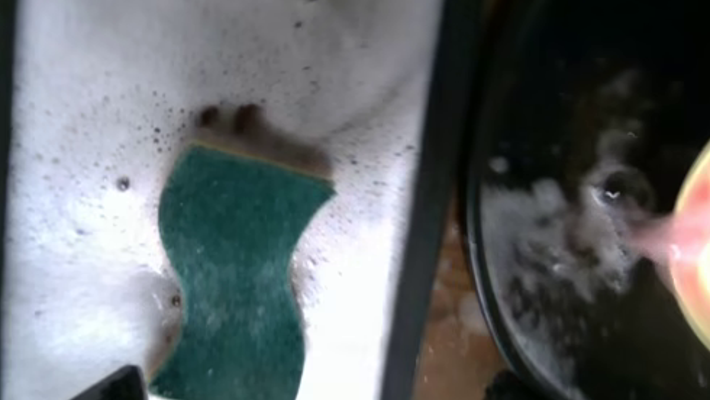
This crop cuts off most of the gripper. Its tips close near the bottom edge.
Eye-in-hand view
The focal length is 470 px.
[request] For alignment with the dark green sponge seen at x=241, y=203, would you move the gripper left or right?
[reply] Left for the dark green sponge.
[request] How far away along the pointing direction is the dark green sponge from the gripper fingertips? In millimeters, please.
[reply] Around 111 mm forward.
